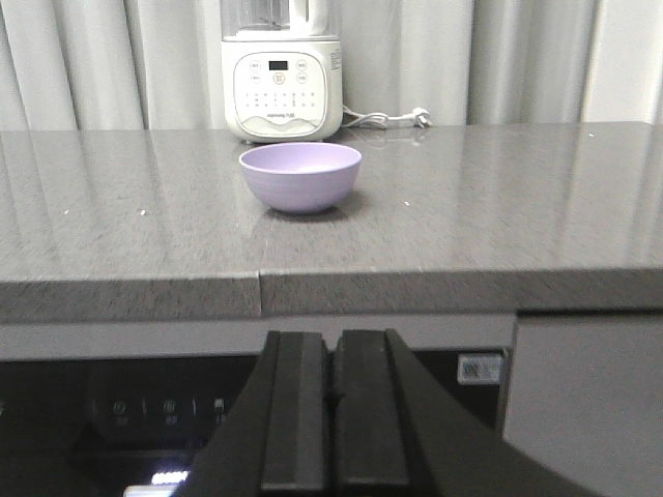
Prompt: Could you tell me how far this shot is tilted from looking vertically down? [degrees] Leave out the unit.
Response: 65

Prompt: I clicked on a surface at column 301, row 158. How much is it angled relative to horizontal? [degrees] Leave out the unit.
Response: 59

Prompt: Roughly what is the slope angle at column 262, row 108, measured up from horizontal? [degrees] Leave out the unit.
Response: 86

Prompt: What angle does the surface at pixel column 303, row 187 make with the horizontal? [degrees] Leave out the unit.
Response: 72

